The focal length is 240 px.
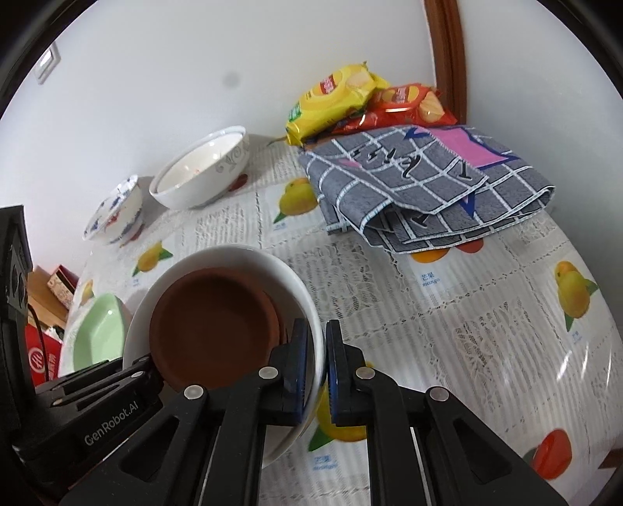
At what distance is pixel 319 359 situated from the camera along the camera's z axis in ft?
0.28

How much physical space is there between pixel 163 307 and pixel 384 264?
0.18 meters

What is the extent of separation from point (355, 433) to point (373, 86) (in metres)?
0.39

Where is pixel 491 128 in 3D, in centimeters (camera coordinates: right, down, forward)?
(36.0, -28.1, 33.3)

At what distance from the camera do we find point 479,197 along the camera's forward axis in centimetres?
19.8

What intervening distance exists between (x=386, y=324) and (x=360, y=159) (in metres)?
0.18

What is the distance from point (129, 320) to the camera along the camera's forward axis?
0.723 ft

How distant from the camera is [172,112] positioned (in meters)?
0.34

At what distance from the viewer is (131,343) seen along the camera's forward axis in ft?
0.35

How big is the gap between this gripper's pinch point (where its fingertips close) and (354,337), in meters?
0.06

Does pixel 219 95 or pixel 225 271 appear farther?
pixel 219 95

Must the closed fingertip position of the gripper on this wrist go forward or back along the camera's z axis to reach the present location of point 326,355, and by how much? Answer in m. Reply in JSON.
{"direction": "back", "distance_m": 0.042}

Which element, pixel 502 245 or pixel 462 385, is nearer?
pixel 462 385

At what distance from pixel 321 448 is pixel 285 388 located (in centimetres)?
11.0

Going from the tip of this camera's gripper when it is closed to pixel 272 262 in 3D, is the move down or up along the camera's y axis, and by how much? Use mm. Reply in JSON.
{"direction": "up", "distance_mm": 38}

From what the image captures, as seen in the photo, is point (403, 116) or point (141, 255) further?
point (141, 255)

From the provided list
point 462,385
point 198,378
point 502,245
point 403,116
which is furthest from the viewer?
point 403,116

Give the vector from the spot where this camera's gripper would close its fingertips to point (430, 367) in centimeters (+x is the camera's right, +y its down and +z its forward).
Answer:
(8.3, 3.8, 2.1)

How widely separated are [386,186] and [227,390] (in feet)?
0.69

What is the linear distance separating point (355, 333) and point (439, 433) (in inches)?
5.34

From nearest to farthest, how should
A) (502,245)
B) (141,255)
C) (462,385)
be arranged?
(462,385)
(502,245)
(141,255)

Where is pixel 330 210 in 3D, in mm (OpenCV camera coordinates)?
(14, -54, 232)

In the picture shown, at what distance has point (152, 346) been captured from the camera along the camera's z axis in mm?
99

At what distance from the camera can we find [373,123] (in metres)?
0.32

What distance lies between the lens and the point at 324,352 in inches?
3.43

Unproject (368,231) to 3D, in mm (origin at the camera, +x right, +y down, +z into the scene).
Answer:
(41, -27, 188)

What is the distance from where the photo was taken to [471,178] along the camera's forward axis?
207mm
